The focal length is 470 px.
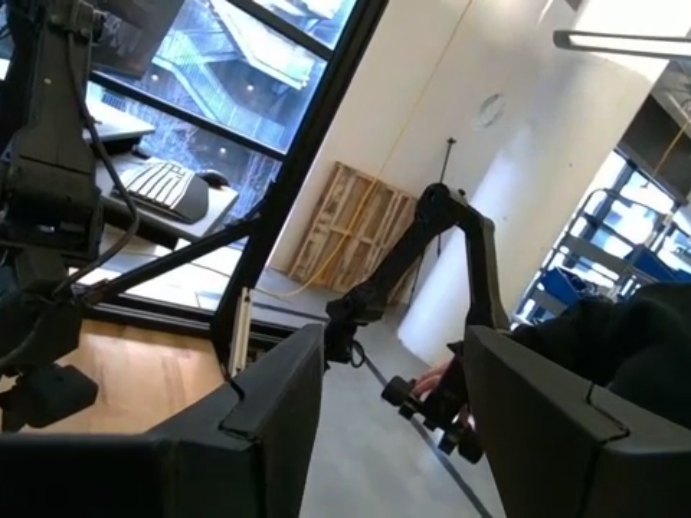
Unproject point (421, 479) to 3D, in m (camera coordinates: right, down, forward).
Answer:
(0.364, 1.066, 2.225)

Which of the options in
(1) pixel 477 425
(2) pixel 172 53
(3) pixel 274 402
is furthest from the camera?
(2) pixel 172 53

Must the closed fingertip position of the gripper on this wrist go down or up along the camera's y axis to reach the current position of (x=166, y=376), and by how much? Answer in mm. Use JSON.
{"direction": "down", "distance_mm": 147}

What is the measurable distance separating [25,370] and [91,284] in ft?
1.103

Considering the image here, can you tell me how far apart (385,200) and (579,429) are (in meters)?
3.814

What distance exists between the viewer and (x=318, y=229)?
12.518 ft

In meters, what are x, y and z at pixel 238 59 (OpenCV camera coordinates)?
(-0.764, -1.418, 3.322)

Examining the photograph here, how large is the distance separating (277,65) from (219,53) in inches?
16.33

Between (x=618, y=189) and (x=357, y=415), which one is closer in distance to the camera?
(x=357, y=415)

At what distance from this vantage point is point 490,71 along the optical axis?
343.1cm

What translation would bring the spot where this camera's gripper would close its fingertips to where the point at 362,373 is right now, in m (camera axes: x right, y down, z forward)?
(0.094, 0.712, 2.867)

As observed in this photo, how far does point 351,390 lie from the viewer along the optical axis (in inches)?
106.91

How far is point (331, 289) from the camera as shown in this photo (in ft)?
13.322

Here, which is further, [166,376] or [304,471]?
[166,376]

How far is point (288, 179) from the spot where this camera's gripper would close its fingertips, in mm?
652

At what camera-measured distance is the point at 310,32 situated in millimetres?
3441

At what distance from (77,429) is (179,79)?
315.9 cm

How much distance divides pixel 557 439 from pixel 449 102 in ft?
12.016

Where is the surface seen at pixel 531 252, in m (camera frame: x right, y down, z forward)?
(1.365, -0.047, 3.397)

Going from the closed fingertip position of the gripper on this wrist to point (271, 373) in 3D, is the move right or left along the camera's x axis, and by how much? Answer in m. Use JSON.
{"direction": "left", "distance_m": 0.023}

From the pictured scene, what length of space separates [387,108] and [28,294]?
3309mm

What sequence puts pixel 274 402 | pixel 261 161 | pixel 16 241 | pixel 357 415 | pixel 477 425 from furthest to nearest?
1. pixel 261 161
2. pixel 357 415
3. pixel 16 241
4. pixel 477 425
5. pixel 274 402

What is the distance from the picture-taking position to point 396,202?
12.648 feet

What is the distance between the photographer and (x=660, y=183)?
4.709 meters

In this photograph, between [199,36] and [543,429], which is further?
[199,36]

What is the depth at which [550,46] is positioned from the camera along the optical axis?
3324 millimetres

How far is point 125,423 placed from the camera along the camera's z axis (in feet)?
1.803
